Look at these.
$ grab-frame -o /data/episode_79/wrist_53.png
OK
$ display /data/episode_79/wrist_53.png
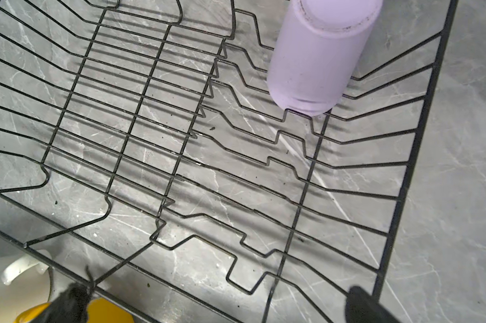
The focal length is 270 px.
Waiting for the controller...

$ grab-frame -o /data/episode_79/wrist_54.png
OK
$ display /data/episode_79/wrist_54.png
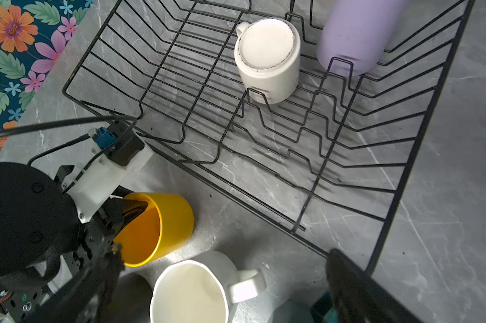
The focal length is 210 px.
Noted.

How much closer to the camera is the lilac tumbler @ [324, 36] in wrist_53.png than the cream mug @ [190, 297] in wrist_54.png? 8.5 cm
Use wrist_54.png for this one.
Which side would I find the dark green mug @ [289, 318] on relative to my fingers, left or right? right
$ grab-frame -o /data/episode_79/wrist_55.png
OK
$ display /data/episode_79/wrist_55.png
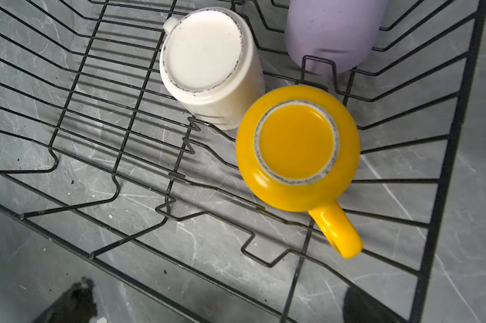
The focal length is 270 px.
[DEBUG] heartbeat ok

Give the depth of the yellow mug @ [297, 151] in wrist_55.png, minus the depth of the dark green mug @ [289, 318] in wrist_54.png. -4.4 cm
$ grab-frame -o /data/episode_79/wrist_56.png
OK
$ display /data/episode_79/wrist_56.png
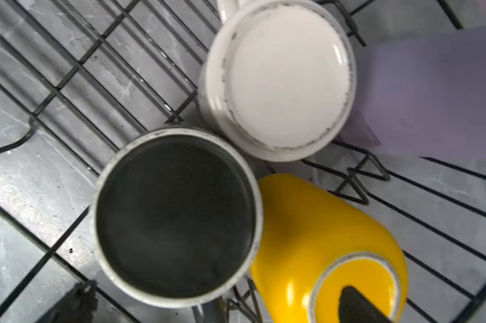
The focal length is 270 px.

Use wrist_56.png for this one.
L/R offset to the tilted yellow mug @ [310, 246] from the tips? right 5.1 cm
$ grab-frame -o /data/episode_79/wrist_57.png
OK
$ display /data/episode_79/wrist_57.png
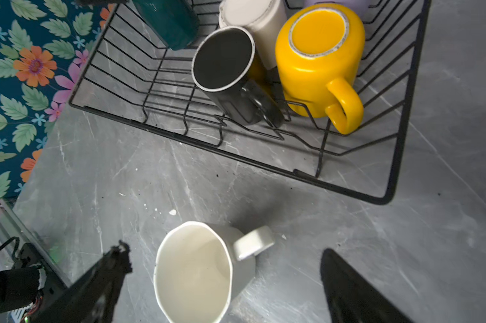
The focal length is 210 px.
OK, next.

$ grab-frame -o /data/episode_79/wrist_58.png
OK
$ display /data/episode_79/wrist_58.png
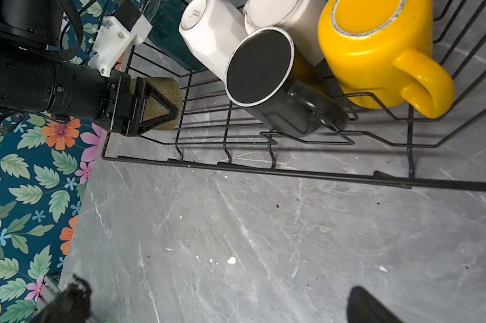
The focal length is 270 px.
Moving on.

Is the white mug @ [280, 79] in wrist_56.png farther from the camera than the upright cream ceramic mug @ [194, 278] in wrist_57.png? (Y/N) N
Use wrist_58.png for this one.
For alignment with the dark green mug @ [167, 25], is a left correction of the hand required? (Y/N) Y
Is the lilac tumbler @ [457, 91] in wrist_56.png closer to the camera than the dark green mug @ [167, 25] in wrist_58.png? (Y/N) Y
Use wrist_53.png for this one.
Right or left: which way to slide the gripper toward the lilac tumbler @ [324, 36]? right
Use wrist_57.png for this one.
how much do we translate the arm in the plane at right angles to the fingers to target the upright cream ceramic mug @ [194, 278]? left 2.7 cm, down 15.9 cm
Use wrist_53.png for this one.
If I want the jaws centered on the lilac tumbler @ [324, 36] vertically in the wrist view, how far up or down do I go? up 6.5 cm
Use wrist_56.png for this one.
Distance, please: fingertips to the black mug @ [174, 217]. 4.0 cm
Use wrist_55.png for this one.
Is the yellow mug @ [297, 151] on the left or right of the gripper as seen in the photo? right
